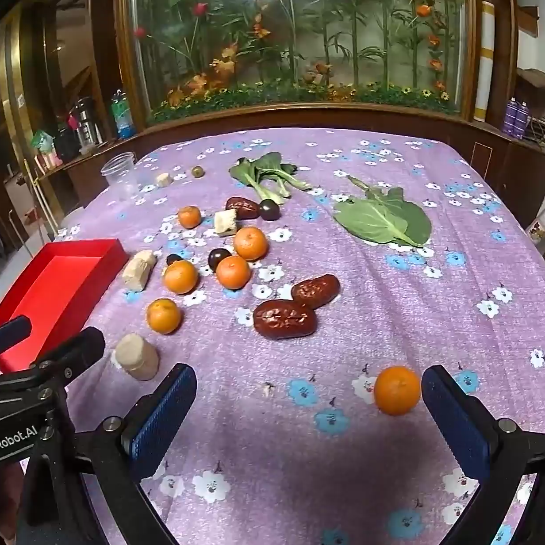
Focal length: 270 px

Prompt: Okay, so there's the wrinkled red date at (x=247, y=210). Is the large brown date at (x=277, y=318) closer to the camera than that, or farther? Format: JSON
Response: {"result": "closer"}

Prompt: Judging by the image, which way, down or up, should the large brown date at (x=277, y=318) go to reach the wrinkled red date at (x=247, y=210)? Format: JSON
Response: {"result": "up"}

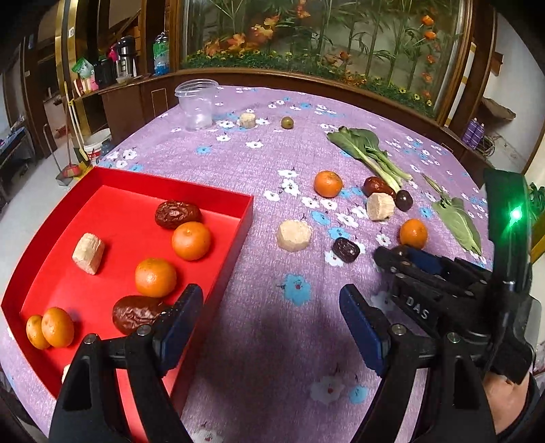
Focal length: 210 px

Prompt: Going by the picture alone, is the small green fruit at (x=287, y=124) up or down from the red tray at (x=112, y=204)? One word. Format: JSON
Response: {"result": "up"}

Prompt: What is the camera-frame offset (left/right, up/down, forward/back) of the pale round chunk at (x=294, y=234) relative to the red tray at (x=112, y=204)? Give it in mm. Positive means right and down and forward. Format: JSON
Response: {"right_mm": 216, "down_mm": 36, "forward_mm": -18}

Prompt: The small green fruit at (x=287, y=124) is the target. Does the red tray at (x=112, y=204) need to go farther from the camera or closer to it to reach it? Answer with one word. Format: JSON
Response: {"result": "farther"}

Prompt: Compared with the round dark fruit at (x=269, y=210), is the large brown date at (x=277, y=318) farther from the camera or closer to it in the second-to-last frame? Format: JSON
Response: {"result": "closer"}

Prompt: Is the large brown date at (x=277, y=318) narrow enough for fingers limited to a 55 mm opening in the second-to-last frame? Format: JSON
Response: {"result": true}

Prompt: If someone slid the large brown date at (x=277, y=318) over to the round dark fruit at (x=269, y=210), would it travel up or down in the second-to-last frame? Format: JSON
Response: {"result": "up"}

